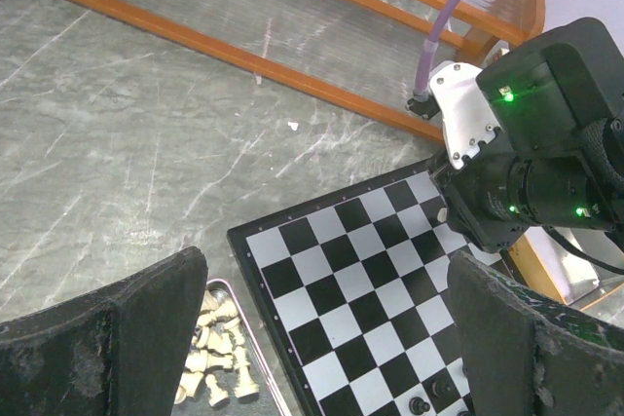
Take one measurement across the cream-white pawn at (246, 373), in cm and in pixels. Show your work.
Actual size ≈ 3.7 cm
Edges: (246, 350), (246, 396)
Size in pixels = 396 − 350 = 46 px
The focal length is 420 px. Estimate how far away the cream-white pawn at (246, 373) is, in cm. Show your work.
Distance from the camera = focal length × actual size / size in pixels = 420 × 3.7 / 46 = 33.8 cm
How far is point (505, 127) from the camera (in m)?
0.260
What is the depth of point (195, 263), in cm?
13.8
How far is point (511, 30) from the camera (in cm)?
40.6
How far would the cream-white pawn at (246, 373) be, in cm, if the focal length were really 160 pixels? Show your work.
Distance from the camera = focal length × actual size / size in pixels = 160 × 3.7 / 46 = 12.9 cm
